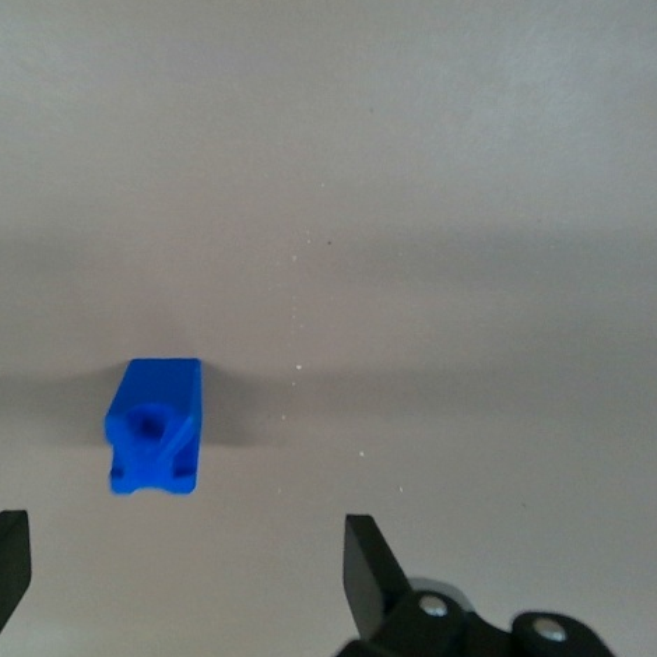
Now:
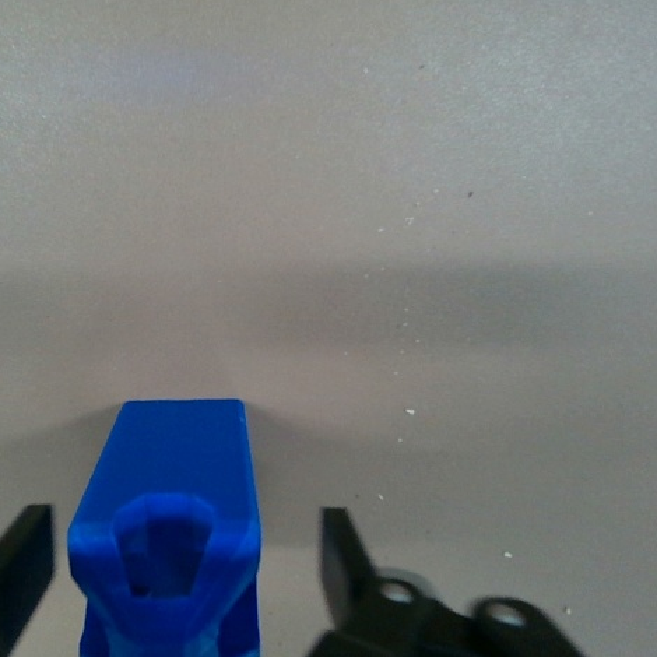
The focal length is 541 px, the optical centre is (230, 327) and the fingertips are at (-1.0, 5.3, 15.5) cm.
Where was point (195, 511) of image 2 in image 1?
[165, 412]
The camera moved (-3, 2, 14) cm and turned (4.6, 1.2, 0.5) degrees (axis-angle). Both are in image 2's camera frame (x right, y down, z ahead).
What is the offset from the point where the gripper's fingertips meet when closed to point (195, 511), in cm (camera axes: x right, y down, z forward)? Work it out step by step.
In image 1: (165, 412)
Lens distortion: too large to triangulate
Estimated depth ≈ 13.5 cm
Right of the camera = (x − centre x) × depth ÷ focal length = (195 − 230) × 13.5 ÷ 541 = -0.9 cm
Down from the camera = (y − centre y) × depth ÷ focal length = (511 − 327) × 13.5 ÷ 541 = 4.6 cm
Offset = (right, down, depth) − fingertips = (-0.9, 4.6, 13.5) − (-1.0, 5.3, 15.5) = (0.1, -0.7, -2.0) cm
Between the fingers? yes
